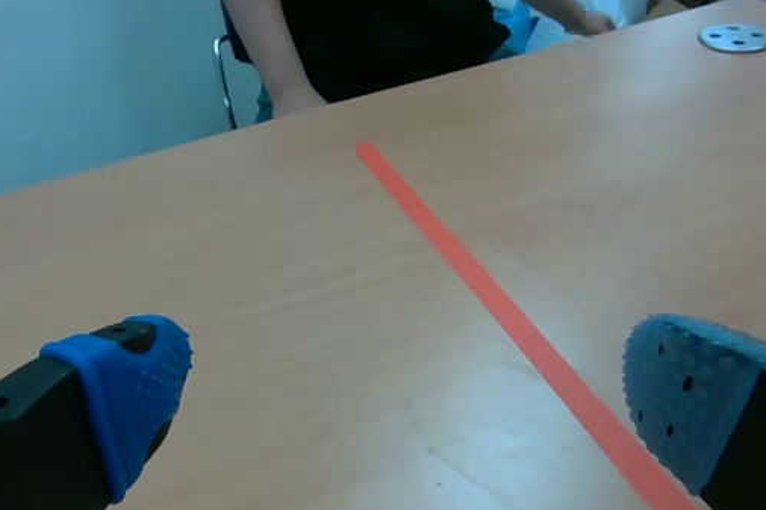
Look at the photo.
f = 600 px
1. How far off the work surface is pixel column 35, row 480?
It's 8.9 inches up.
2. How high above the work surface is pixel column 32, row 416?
Its height is 9.2 inches.
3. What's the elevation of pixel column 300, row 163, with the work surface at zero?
Its height is 0.0 inches.
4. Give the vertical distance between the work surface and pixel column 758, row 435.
Its height is 8.6 inches.
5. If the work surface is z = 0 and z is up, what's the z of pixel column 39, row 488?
Its height is 8.8 inches.
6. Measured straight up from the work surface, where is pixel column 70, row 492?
It's 8.6 inches up.
